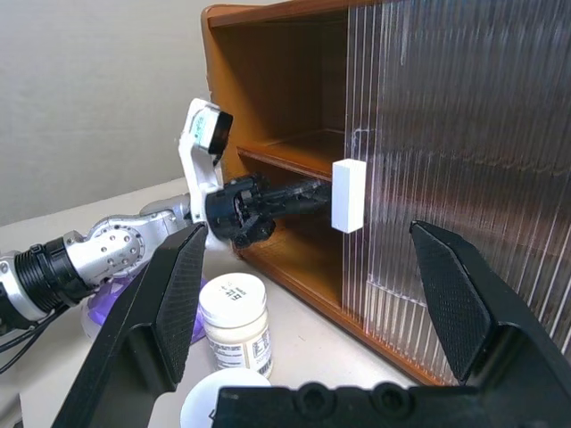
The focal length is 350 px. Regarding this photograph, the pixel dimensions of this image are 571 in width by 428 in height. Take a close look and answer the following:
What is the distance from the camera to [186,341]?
3.36 inches

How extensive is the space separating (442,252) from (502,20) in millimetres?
157

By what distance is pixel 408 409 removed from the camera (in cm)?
6.2

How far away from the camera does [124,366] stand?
6.4 centimetres

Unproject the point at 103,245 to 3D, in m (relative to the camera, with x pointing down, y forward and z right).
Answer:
(0.028, 0.296, -0.150)

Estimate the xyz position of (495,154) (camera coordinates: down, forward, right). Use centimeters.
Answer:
(-3.4, 20.1, 12.4)

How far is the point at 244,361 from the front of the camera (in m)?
0.29

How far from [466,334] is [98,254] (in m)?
0.29

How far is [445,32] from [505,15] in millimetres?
31

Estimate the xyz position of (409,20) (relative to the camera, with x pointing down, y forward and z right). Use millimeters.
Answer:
(-118, 213, 78)

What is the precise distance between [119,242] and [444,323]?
27.9 centimetres

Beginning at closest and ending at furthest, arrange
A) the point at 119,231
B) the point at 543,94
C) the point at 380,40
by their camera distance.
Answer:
1. the point at 543,94
2. the point at 380,40
3. the point at 119,231

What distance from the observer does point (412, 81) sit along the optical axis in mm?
224

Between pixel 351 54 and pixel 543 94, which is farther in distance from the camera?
pixel 351 54

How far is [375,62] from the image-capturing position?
0.24 meters

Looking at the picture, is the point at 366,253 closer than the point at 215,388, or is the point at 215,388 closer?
the point at 215,388

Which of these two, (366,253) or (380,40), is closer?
(380,40)

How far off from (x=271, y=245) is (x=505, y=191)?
1.088 ft

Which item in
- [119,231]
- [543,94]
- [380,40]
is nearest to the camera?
[543,94]

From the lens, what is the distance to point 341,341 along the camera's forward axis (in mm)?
361

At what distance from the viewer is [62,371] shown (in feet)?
1.13

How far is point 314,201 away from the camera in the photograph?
11.55 inches

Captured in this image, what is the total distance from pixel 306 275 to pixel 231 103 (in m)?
0.22
